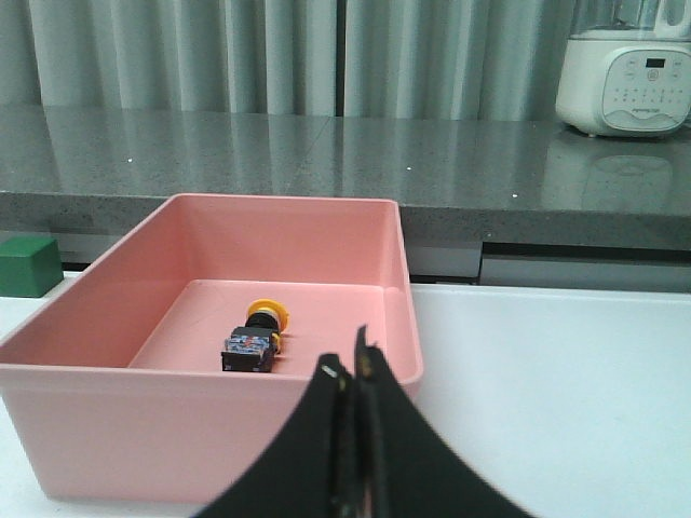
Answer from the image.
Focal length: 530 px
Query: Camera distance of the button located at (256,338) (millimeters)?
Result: Measured from the camera, the button located at (256,338) is 433 mm away.
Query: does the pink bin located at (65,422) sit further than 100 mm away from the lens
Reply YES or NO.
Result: YES
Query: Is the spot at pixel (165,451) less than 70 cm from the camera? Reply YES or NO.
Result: YES
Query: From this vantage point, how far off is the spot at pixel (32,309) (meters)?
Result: The z-distance from the camera to the spot at pixel (32,309) is 0.539 m.
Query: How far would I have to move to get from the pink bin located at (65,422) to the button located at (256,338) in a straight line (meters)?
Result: The estimated distance from the button located at (256,338) to the pink bin located at (65,422) is 0.161 m.
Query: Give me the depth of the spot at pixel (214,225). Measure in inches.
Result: The range from the camera to the spot at pixel (214,225) is 22.6 in.
